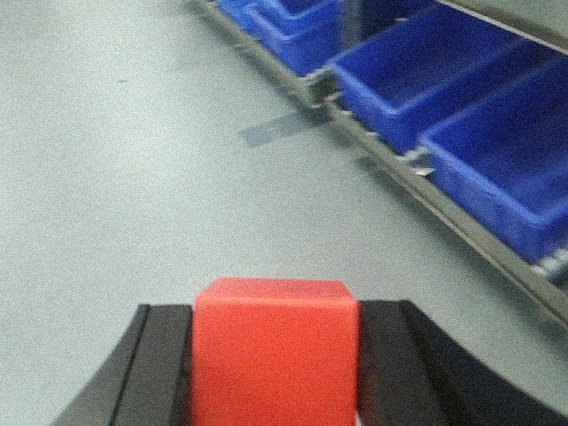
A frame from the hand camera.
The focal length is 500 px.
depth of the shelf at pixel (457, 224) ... 4 ft
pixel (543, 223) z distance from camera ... 3 ft
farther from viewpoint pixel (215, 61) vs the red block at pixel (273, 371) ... pixel (215, 61)
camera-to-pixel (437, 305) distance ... 4 ft
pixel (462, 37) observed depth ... 5 ft
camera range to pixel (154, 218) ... 5 ft
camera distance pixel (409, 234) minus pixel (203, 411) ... 4 ft
